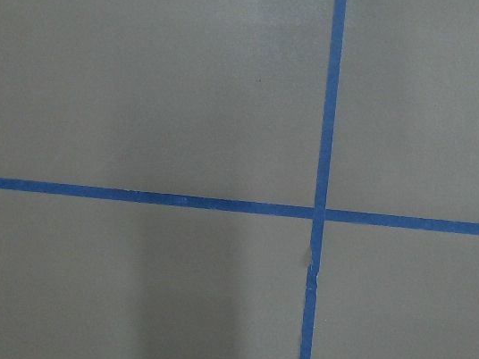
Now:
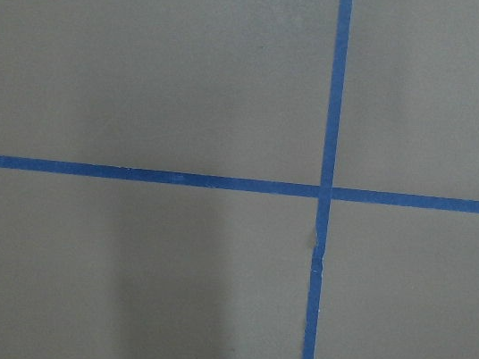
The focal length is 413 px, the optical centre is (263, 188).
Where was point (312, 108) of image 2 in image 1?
[306, 136]
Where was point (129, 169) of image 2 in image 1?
[137, 192]
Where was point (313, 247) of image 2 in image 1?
[308, 266]
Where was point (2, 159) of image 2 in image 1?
[22, 182]
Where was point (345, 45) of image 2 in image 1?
[336, 79]
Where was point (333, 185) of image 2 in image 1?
[326, 207]
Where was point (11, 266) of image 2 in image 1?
[26, 282]
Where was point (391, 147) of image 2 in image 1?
[381, 172]
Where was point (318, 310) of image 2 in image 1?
[313, 326]
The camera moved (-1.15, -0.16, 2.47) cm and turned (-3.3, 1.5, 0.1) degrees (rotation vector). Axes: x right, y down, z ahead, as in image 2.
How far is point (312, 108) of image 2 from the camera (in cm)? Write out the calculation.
In image 1: (306, 136)
Lens distortion: small
Corrected for the turn = (306, 136) rotated by (3.3, -1.5, -0.1) degrees = (295, 112)
Shift in x = 295 - 312 = -17 px
Pixels from centre = 295 - 263 = 32 px
Depth = (focal length × move right - pixels from centre × move ahead) / shift = (413 × (-1.15) - 32 × 2.47) / (-17) = (-474.95 - 79.04) / (-17) = -553.99 / (-17) = 32.6 cm
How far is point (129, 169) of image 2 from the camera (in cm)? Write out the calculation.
In image 1: (137, 192)
Lens distortion: small
Corrected for the turn = (137, 192) rotated by (3.3, -1.5, -0.1) degrees = (125, 168)
Shift in x = 125 - 129 = -4 px, too small to triangulate
Depth by eye ≈ 34.1 cm
